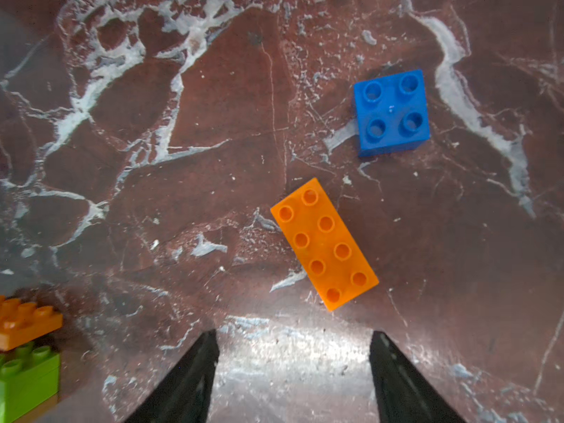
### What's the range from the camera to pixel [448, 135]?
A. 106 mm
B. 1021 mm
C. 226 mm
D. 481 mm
A.

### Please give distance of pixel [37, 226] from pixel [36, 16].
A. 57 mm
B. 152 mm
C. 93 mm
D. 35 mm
B.

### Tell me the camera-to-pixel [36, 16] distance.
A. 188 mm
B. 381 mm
A.

